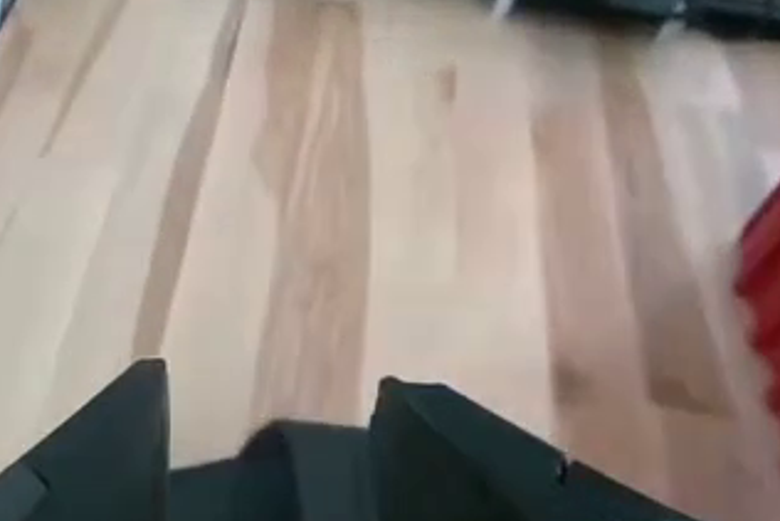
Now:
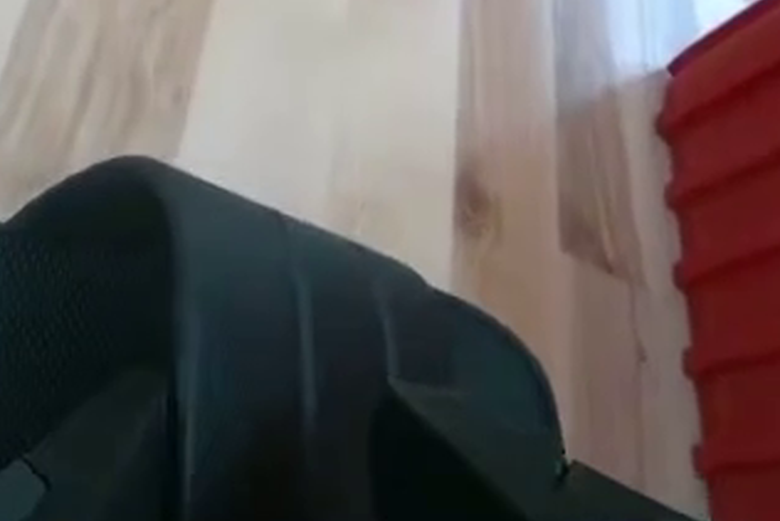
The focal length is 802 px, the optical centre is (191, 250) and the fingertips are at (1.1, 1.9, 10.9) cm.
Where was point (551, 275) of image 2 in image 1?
[642, 423]
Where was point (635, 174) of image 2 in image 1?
[717, 331]
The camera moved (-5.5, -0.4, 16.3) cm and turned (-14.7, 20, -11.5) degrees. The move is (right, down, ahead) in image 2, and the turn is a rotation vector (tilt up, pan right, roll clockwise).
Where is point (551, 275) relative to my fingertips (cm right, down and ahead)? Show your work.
Same point in image 1: (642, 423)
Lens distortion: small
Corrected for the turn = (642, 423) rotated by (14.7, -20, 11.5) degrees = (299, 255)
Parallax in x = 299 - 551 = -252 px
Pixels from centre = 299 - 191 = 108 px
Depth = (focal length * move right - pixels from centre * move ahead) / parallax = (802 * (-5.5) - 108 * 16.3) / (-252) = (-4411 - 1760.4) / (-252) = -6171.4 / (-252) = 24.5 cm
Right of the camera = (x - centre x) * depth / focal length = (551 - 191) * 24.5 / 802 = 11.0 cm
Down from the camera = (y - centre y) * depth / focal length = (275 - 250) * 24.5 / 802 = 0.8 cm
Offset = (right, down, depth) - fingertips = (11.0, 0.8, 24.5) - (1.1, 1.9, 10.9) = (9.9, -1.1, 13.6) cm
If I closed now, would that point be between the fingertips? no
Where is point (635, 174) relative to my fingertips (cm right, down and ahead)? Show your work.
Same point in image 1: (717, 331)
Lens distortion: small
Corrected for the turn = (717, 331) rotated by (14.7, -20, 11.5) degrees = (376, 190)
Parallax in x = 376 - 635 = -259 px
Pixels from centre = 376 - 191 = 185 px
Depth = (focal length * move right - pixels from centre * move ahead) / parallax = (802 * (-5.5) - 185 * 16.3) / (-259) = (-4411 - 3015.5) / (-259) = -7426.5 / (-259) = 28.7 cm
Right of the camera = (x - centre x) * depth / focal length = (635 - 191) * 28.7 / 802 = 15.9 cm
Down from the camera = (y - centre y) * depth / focal length = (174 - 250) * 28.7 / 802 = -2.7 cm
Offset = (right, down, depth) - fingertips = (15.9, -2.7, 28.7) - (1.1, 1.9, 10.9) = (14.8, -4.6, 17.8) cm
If I closed now, would that point be between the fingertips? no
